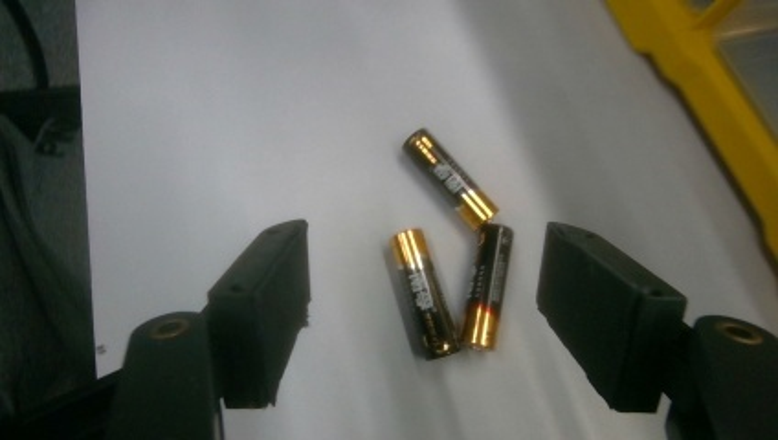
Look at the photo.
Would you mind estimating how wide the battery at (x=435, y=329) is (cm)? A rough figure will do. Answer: About 1 cm, judging by the image.
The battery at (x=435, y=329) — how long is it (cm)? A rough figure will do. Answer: About 5 cm.
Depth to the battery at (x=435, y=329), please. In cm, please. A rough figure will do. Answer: 14 cm or so.
